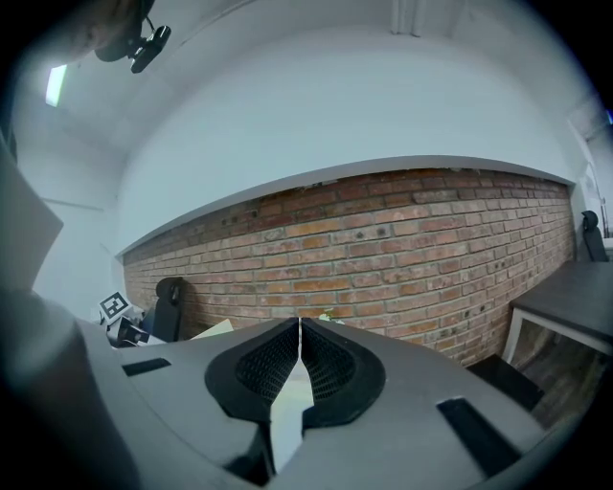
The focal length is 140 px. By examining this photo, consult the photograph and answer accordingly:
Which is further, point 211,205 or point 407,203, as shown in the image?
point 211,205

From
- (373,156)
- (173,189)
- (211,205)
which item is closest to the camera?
(373,156)

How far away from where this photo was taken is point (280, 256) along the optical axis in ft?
2.02

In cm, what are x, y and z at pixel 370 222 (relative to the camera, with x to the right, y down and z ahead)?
(25.4, -9.3, 53.1)

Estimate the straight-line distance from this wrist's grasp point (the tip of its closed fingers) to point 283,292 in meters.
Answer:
0.52

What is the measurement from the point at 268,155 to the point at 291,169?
5.00 inches

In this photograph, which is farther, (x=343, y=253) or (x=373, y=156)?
(x=343, y=253)

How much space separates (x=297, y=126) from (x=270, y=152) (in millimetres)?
149

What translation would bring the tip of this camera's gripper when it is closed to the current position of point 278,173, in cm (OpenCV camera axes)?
(-8.7, -31.2, 37.3)

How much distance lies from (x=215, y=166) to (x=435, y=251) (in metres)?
1.02

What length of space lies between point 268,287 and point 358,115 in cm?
79.4

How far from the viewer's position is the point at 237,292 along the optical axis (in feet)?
2.18

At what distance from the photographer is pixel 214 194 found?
55.3cm

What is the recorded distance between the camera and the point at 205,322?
2.360 feet

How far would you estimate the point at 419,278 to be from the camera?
0.47m

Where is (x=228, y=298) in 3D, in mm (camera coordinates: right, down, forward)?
(-392, 266, 677)

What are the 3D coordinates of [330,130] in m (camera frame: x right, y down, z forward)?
(0.095, -0.420, 0.440)

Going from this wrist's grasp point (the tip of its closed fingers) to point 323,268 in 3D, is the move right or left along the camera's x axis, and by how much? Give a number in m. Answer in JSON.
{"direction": "right", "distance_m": 0.081}

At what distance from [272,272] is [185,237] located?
675 millimetres

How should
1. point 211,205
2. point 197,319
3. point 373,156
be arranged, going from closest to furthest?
point 373,156
point 211,205
point 197,319

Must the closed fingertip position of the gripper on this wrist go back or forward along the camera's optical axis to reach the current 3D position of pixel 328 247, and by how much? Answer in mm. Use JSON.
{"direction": "forward", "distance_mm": 461}

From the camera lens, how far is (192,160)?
61.9 centimetres

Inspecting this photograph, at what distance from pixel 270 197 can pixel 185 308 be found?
0.92 m

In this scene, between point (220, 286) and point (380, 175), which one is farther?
point (220, 286)

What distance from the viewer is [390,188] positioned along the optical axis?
0.51 m

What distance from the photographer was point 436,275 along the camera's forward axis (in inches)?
17.90

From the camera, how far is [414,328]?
46.2 centimetres
